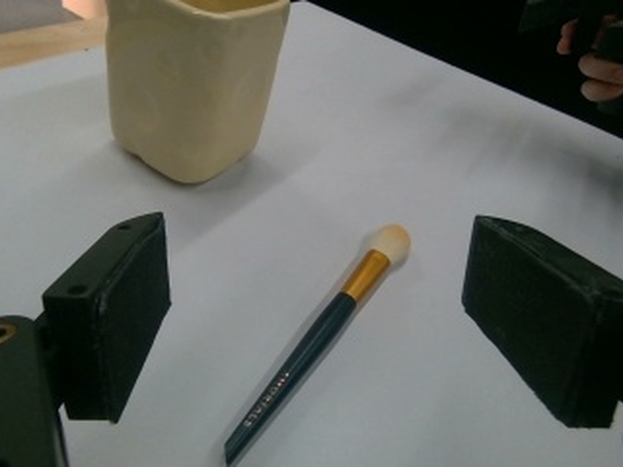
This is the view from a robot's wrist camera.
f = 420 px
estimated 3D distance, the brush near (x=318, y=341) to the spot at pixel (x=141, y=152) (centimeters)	16
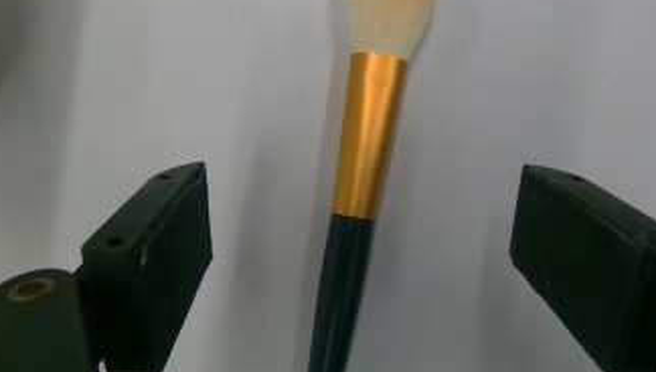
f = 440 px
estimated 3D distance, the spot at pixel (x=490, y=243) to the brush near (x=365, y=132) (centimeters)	5
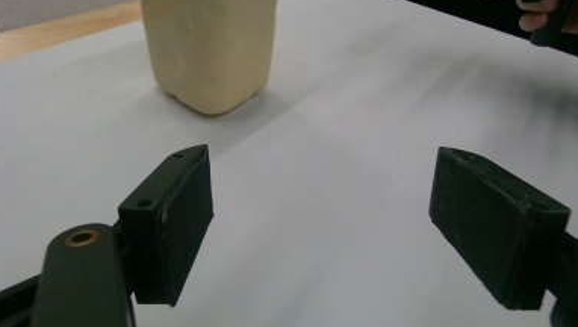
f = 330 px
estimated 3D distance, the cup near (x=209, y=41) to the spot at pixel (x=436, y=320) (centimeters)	22
